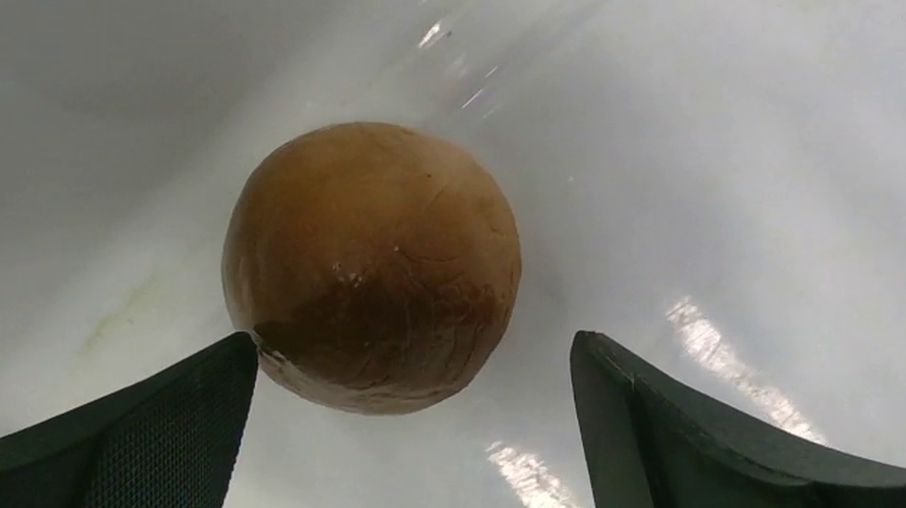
### How much more must the gripper move forward for its fingers to be level with the white tub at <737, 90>?
(A) 2.2 cm (B) 4.5 cm
B

### is the white tub left of the jaws
(A) No (B) Yes
A

### Q: lateral offset of the brown ball from the end effector's fingertips.
0.7 cm left.

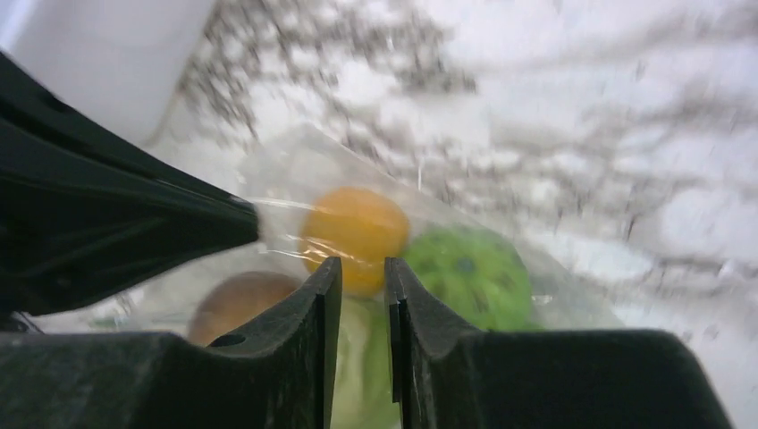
### How much more must the gripper move forward for its fingers to be level with the food at <464, 261>?
(A) 4.5 cm (B) 2.3 cm (C) 9.0 cm (D) 18.0 cm
B

### is the food at <464, 261> left of the jaws
(A) Yes (B) No
B

